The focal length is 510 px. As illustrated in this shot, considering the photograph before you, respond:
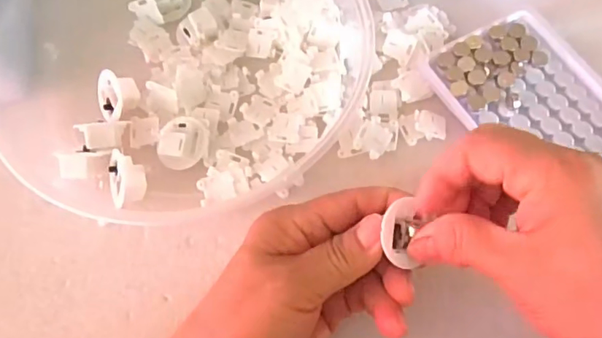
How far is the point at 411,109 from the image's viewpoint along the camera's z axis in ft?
1.074

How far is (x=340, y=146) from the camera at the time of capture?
0.318 m

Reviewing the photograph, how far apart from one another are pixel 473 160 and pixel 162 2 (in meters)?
0.249

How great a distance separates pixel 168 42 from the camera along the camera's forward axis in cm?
35.5

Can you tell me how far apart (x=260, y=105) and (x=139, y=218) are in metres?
0.101

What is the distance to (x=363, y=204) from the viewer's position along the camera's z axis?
0.825 feet

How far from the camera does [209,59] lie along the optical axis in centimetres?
34.3

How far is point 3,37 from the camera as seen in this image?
33.0 cm

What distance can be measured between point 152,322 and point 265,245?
89 mm

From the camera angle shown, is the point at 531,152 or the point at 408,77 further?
the point at 408,77

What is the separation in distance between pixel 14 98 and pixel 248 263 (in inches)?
7.75

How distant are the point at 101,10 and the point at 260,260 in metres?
0.267

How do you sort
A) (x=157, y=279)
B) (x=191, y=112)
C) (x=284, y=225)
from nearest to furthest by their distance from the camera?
(x=284, y=225)
(x=157, y=279)
(x=191, y=112)

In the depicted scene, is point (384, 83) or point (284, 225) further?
point (384, 83)

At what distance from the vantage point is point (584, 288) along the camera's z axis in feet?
0.593

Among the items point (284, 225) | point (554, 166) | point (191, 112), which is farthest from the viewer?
point (191, 112)

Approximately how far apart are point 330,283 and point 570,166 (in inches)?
4.46

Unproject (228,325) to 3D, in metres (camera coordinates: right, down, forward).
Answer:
(-0.031, 0.067, 0.225)

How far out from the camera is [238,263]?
0.786 feet

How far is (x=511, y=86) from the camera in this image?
1.045 feet

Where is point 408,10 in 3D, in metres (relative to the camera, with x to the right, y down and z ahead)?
(0.077, -0.112, 0.355)

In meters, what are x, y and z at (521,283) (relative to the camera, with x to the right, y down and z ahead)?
(0.085, 0.044, 0.194)
